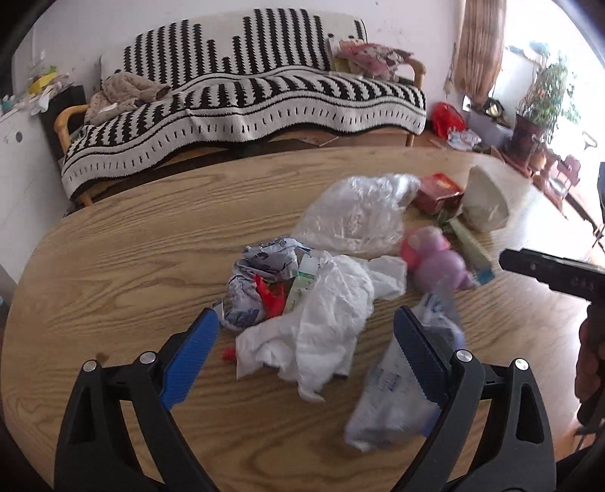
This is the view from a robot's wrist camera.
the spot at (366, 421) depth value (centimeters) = 9.6
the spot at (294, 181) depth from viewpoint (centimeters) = 29.4
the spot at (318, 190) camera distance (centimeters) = 28.2
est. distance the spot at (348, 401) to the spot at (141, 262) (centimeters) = 23.1
